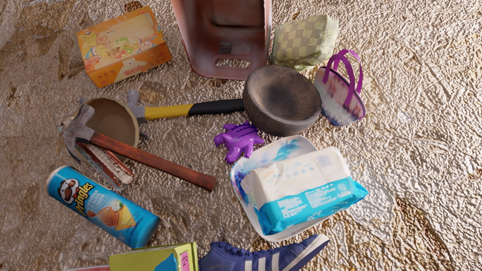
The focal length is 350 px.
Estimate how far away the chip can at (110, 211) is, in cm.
66.4
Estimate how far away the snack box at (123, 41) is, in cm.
85.2
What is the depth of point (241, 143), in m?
0.687
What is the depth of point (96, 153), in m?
0.663
